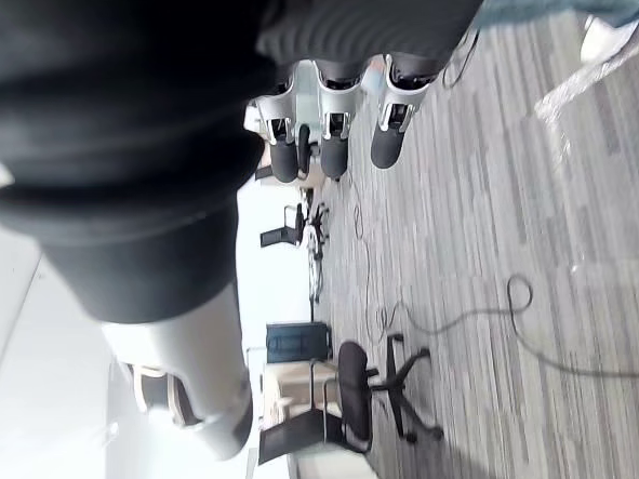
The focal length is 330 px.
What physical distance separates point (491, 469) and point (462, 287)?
627mm

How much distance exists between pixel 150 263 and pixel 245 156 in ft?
0.095

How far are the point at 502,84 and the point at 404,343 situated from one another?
49.61 inches

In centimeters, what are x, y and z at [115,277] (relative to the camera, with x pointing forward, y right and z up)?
(6.3, -4.1, -0.8)

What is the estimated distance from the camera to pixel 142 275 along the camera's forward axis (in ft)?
0.213

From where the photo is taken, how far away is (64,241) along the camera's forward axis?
63 millimetres

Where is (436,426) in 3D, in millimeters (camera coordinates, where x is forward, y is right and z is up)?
(1473, 518, -838)

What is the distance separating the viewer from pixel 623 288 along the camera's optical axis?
741 mm

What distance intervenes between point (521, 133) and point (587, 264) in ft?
1.399

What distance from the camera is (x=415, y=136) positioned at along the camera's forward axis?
1.686 m

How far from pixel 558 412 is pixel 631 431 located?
18.5 cm

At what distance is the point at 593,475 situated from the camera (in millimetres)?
792

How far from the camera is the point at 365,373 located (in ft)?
5.071

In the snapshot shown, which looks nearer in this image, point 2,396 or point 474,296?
point 474,296

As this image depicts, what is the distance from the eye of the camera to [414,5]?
64 mm

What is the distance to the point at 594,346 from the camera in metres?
0.804

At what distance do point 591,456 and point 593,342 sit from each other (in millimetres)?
278

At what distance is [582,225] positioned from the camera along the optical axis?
0.833m

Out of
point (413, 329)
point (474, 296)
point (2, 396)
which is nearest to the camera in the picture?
point (474, 296)

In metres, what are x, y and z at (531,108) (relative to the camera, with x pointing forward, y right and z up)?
(0.983, 0.607, 0.376)

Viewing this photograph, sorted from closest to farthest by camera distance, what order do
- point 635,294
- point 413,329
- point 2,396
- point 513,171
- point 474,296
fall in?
point 635,294, point 513,171, point 474,296, point 413,329, point 2,396

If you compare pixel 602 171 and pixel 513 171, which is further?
pixel 513 171

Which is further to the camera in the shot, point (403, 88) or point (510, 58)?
point (510, 58)
